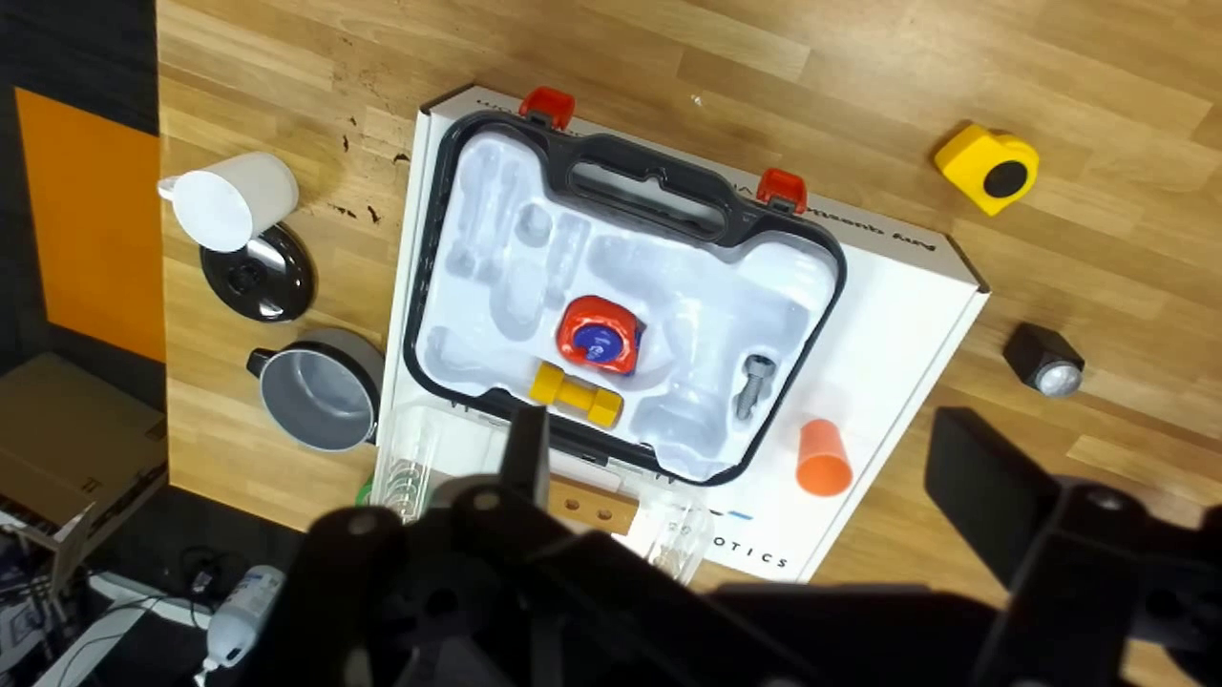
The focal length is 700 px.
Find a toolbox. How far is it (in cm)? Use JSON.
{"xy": [625, 289], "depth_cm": 49.1}
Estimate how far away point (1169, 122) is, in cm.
51.3
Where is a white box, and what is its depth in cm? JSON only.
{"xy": [914, 297], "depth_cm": 49.9}
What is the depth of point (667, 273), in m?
0.491
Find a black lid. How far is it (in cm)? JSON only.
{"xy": [261, 275], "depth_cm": 72.1}
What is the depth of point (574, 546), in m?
0.096
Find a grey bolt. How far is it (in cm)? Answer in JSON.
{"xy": [757, 368], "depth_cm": 49.0}
